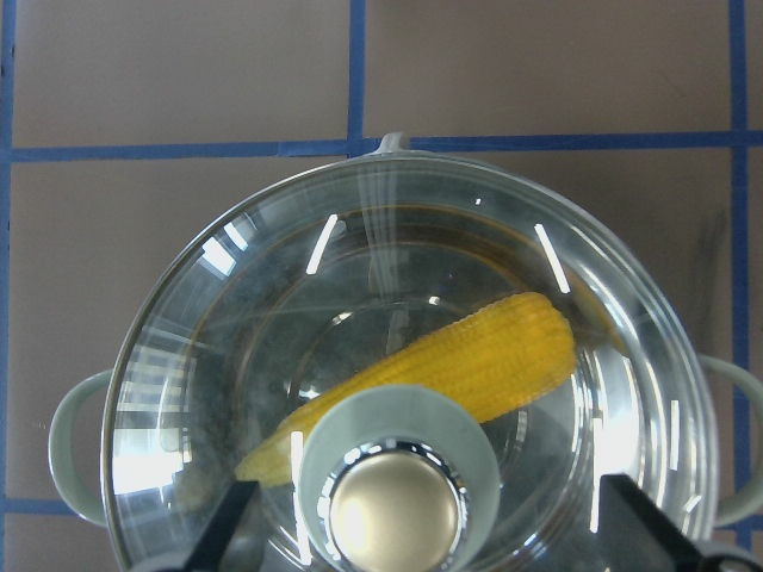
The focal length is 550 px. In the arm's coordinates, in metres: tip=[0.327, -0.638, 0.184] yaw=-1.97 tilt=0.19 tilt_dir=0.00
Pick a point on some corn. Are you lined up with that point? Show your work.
Corn: pixel (507, 354)
Spot straight below the gripper: (426, 489)
Error right in the picture ≈ 0.038 m
Error up in the picture ≈ 0.034 m
Picture right, in the arm's axes = (cos(yaw), sin(yaw)) = (cos(-1.97), sin(-1.97)) = (-0.389, -0.921)
Picture up, in the arm's axes = (-sin(yaw), cos(yaw)) = (0.921, -0.389)
Move = error right × picture right + error up × picture up = 0.038 × (-0.389, -0.921) + 0.034 × (0.921, -0.389) = (0.017, -0.048) m
Target = tip + move = (0.327, -0.638) + (0.017, -0.048) = (0.344, -0.686) m
Length of the move = √(0.017² + (-0.048)²) = 0.051 m
Lined up (within 0.02 m)? 0.051 ≥ 0.02, so no
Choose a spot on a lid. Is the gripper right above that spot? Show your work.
Lid: pixel (236, 344)
Spot straight below the gripper: (426, 489)
Error right in the picture ≈ -0.092 m
Error up in the picture ≈ 0.040 m
Picture right, in the arm's axes = (cos(yaw), sin(yaw)) = (cos(-1.97), sin(-1.97)) = (-0.389, -0.921)
Picture up, in the arm's axes = (-sin(yaw), cos(yaw)) = (0.921, -0.389)
Move = error right × picture right + error up × picture up = -0.092 × (-0.389, -0.921) + 0.040 × (0.921, -0.389) = (0.073, 0.069) m
Target = tip + move = (0.327, -0.638) + (0.073, 0.069) = (0.400, -0.569) m
Length of the move = √(0.073² + 0.069²) = 0.100 m
Lined up (within 0.02 m)? 0.100 ≥ 0.02, so no
